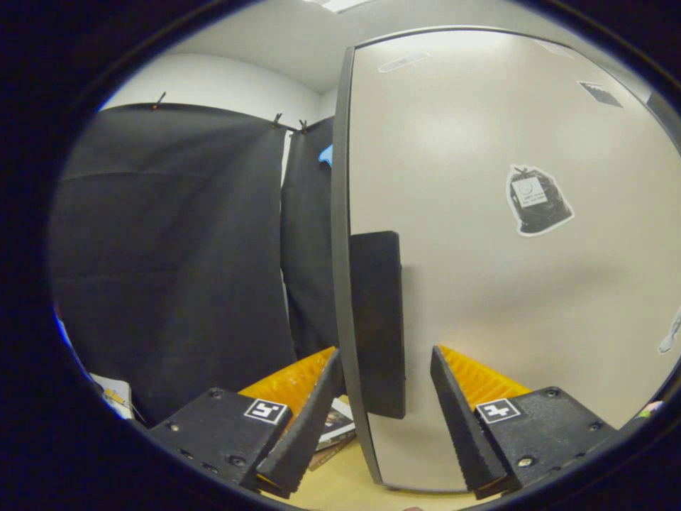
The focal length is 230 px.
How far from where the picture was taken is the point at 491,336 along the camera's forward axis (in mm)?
114

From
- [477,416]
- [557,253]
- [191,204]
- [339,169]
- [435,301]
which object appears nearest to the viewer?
[477,416]

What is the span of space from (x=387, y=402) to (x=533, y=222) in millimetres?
165

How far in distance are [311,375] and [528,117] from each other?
0.24 meters

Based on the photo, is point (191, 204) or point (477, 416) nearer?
point (477, 416)

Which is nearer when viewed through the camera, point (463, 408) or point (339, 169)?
point (463, 408)

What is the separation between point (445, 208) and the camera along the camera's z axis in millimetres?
137

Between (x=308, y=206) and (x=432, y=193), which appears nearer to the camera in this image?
(x=432, y=193)

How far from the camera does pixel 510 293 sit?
10.8cm

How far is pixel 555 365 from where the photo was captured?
0.265ft

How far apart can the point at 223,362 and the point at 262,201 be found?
2.311 ft

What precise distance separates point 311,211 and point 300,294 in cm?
37.9

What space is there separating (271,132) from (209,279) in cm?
72.2

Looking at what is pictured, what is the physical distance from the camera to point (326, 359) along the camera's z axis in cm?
12.3

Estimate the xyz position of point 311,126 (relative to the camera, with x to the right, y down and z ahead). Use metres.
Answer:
(-0.169, -0.695, 0.934)

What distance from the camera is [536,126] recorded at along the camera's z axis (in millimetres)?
91

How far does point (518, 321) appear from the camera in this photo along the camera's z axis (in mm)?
103

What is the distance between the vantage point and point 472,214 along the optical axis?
12.6 centimetres

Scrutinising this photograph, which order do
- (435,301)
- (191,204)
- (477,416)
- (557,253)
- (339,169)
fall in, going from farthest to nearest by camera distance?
1. (191,204)
2. (339,169)
3. (435,301)
4. (557,253)
5. (477,416)

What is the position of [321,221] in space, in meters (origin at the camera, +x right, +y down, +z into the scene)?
(-0.074, -0.147, 0.857)

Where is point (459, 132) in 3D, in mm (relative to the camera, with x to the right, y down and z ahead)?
(82, -105, 128)

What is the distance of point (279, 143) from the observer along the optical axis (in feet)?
2.86

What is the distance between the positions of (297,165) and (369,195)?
0.90m
